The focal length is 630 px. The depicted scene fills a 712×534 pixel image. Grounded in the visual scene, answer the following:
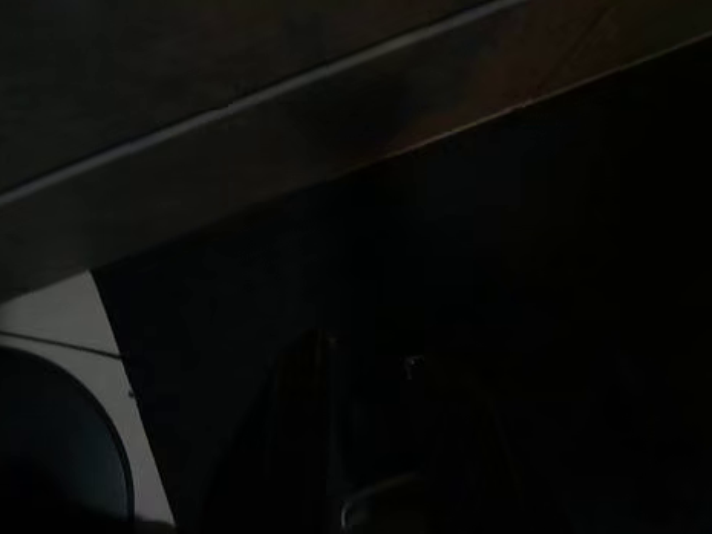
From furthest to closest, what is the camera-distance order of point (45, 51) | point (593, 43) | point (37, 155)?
point (593, 43)
point (37, 155)
point (45, 51)

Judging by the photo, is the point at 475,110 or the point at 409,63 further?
the point at 475,110

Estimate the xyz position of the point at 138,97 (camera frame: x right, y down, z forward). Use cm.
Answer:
(-10.0, -7.8, 28.2)

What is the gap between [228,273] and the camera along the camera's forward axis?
667 millimetres

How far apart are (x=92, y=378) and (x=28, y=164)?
1.418 ft

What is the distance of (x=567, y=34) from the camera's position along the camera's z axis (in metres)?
0.436

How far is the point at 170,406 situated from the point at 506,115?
47.3 cm

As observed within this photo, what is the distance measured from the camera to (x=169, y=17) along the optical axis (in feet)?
0.757

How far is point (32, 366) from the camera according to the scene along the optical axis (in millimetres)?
671

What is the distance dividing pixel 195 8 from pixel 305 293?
1.471ft

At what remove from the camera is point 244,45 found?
274 mm

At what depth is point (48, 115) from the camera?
0.870ft

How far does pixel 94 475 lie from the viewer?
65.9 centimetres

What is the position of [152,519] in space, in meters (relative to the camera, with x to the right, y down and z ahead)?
(-0.223, 0.276, 0.662)

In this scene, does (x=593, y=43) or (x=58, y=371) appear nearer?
(x=593, y=43)

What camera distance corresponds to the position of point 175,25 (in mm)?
238

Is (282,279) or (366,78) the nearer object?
(366,78)

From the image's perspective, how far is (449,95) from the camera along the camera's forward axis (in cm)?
48.7

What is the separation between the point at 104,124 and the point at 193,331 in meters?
0.403

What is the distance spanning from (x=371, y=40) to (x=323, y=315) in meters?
0.380

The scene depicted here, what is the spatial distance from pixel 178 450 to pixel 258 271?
0.214 metres

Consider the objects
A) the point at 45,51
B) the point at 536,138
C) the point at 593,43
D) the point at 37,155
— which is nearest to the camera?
the point at 45,51

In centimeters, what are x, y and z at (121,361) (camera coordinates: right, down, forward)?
(-25.9, 10.5, 67.3)
